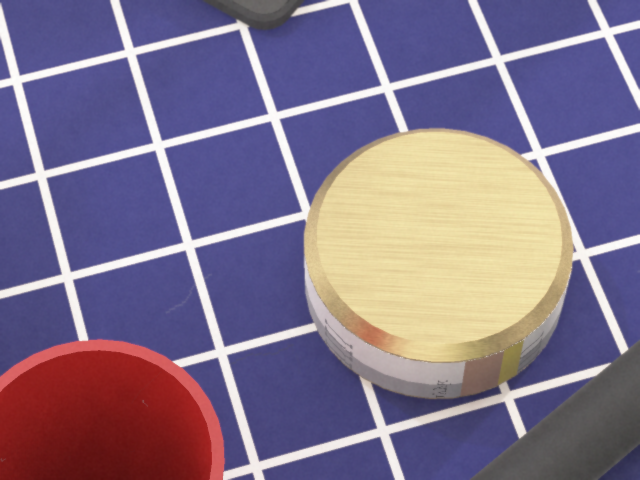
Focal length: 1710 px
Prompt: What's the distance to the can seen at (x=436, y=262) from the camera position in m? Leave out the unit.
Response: 0.533

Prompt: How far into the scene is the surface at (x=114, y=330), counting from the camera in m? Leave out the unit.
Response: 0.561

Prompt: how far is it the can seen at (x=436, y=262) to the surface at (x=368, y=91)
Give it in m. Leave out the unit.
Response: 0.098

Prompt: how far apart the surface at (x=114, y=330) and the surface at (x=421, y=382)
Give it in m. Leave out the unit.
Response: 0.104

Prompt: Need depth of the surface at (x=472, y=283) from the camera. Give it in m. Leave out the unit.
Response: 0.529

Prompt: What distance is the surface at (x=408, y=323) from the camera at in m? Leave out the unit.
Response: 0.522

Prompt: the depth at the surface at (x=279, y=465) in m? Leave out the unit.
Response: 0.537

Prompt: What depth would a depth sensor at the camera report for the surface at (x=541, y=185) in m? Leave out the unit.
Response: 0.547

